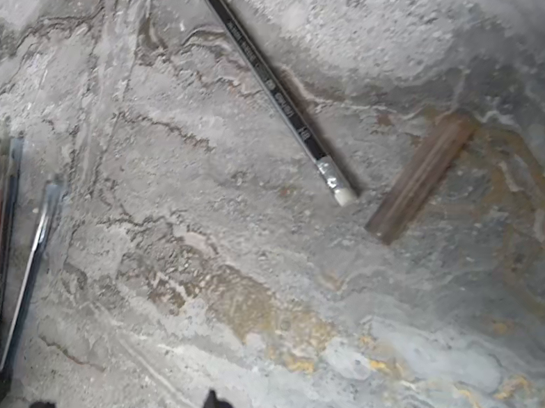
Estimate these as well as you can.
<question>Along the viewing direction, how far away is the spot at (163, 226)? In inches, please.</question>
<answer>approx. 9.6 inches</answer>
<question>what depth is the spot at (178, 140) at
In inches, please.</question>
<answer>approx. 9.6 inches</answer>
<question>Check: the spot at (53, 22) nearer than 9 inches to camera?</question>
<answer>no</answer>
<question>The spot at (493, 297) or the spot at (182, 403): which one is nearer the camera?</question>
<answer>the spot at (493, 297)</answer>
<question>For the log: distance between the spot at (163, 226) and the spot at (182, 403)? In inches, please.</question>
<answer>approx. 3.2 inches</answer>
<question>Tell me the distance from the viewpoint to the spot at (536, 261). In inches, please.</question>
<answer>approx. 6.9 inches</answer>
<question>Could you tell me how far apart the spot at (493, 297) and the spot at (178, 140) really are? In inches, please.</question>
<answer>approx. 5.7 inches</answer>
